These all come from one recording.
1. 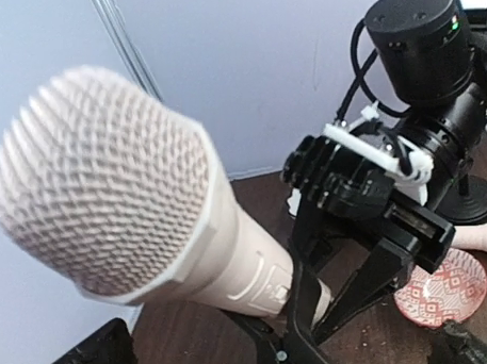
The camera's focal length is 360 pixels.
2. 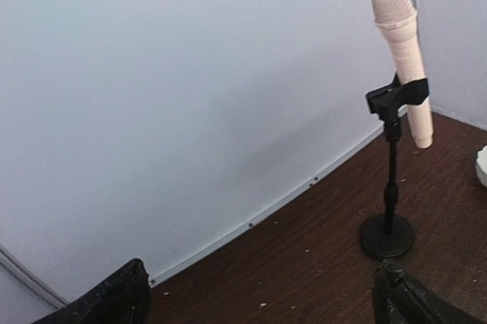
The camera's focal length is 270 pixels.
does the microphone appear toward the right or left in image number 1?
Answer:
Left
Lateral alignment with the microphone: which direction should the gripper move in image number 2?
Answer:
Right
